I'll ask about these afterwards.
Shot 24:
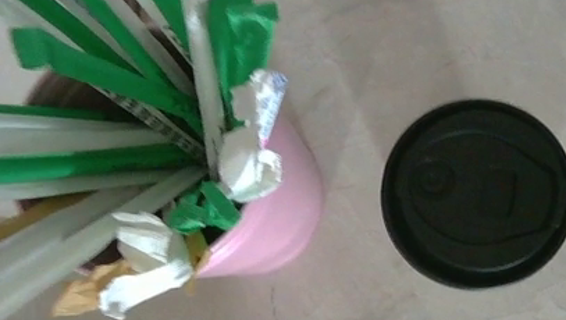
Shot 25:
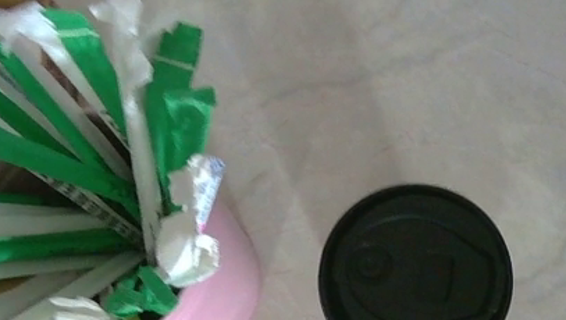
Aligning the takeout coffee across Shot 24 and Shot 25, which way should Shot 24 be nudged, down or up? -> down
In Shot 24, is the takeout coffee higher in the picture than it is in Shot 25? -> yes
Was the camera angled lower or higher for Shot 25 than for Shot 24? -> higher
